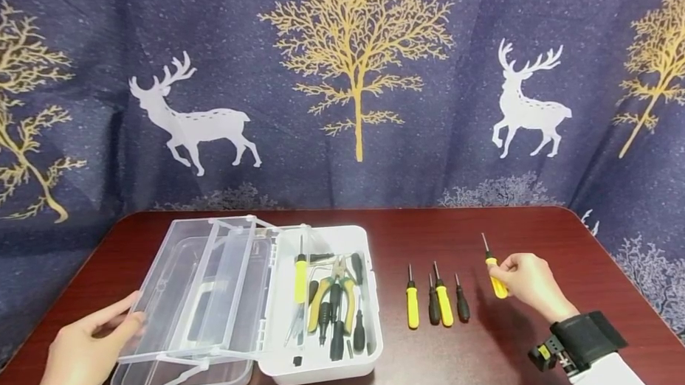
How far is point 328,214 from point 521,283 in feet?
1.466

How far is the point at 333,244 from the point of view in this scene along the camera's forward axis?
0.667m

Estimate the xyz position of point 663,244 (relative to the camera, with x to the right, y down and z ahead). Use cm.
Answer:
(56.4, 10.4, 53.7)

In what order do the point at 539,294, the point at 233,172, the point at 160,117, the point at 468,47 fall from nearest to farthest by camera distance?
the point at 539,294 < the point at 468,47 < the point at 160,117 < the point at 233,172

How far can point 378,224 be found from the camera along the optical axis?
0.748 meters

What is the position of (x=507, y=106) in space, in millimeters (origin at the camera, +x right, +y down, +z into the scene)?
(317, -186, 628)

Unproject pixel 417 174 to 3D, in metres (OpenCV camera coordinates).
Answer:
(0.159, -0.042, 0.721)

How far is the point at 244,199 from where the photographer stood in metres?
0.774

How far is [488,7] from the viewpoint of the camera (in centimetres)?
51.2

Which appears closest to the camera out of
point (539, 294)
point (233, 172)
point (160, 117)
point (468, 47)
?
point (539, 294)

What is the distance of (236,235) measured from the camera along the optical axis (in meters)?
0.613

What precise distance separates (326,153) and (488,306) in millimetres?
432

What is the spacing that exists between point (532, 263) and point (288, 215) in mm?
507

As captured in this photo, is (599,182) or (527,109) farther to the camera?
(599,182)

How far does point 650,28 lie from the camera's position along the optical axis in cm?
53.7

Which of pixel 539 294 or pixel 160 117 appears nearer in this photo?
pixel 539 294

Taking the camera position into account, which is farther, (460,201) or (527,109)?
(460,201)

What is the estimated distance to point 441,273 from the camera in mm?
622

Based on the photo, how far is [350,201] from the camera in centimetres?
77.8

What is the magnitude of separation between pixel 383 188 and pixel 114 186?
0.515m

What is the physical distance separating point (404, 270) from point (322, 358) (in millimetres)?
217

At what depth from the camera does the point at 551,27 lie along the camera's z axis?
20.95 inches

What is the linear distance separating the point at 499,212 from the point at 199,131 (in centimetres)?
66.0
